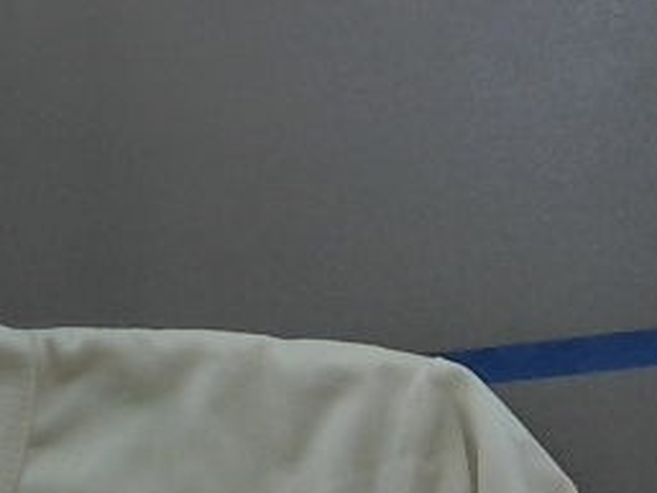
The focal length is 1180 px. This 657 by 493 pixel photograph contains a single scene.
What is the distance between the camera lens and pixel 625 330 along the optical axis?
32.5 cm

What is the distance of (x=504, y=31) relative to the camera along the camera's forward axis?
0.357 meters

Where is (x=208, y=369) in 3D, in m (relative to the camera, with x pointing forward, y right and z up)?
(0.327, -0.033, -0.033)

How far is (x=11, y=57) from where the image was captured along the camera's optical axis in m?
0.372

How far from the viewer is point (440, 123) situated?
1.148ft

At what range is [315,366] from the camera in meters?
0.324

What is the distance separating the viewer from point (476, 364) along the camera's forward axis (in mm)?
326

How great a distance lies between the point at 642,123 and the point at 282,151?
0.106m

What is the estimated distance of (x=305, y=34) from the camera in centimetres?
36.4

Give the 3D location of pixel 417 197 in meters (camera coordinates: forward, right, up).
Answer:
(0.344, 0.026, 0.014)

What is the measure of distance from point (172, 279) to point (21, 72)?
8.7cm

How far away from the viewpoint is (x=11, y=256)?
352 mm

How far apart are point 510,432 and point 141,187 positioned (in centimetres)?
12.9

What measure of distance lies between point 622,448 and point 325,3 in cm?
15.8

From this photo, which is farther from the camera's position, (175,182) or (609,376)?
(175,182)

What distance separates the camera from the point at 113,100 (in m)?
0.364

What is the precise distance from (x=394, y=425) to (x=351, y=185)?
0.073 meters

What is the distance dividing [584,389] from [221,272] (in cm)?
10.5

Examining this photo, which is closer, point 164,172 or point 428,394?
point 428,394

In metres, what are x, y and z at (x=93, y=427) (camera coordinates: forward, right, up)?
(0.325, -0.063, -0.048)

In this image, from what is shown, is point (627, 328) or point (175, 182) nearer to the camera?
point (627, 328)
